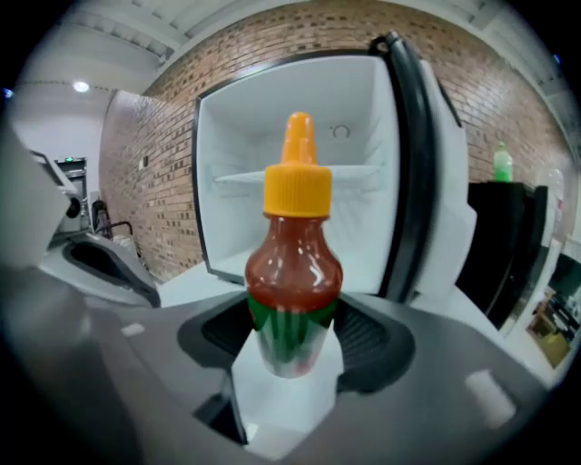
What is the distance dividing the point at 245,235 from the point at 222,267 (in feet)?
0.447

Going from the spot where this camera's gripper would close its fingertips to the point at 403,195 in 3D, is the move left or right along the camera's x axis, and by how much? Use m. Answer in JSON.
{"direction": "right", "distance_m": 0.165}

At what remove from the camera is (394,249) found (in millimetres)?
184

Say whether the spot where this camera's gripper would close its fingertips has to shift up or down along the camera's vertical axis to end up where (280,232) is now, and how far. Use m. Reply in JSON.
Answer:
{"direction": "up", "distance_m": 0.051}

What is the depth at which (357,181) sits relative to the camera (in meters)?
0.357

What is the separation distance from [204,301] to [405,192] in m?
0.244

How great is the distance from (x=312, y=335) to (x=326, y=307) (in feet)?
0.072

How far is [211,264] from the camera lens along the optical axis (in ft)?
1.027

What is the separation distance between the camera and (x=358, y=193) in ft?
1.195

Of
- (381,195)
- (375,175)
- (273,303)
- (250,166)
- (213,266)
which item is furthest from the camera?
(250,166)

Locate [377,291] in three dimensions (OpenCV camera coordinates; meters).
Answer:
(0.154, 0.118, 0.213)

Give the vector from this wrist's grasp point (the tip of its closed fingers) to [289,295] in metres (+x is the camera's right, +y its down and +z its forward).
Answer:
(0.006, -0.024, -0.052)

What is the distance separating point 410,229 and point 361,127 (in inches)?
12.02

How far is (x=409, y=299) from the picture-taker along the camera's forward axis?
162 mm

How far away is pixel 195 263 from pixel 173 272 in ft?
1.674

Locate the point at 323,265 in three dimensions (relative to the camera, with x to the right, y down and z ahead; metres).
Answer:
(0.014, 0.018, 0.061)

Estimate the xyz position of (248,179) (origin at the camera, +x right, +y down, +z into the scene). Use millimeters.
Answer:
(-104, -114, 306)

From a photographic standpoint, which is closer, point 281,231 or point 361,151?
point 281,231

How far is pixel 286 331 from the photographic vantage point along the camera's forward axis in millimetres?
59

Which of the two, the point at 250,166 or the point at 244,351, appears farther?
the point at 250,166

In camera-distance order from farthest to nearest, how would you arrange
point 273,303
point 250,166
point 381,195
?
point 250,166, point 381,195, point 273,303

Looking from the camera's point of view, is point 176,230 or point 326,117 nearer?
point 326,117

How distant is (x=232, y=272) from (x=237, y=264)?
2.8 cm

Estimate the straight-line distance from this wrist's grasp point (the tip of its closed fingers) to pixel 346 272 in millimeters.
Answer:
213

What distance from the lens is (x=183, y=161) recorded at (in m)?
0.735

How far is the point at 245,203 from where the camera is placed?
1.377 feet

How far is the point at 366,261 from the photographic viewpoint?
0.278 meters
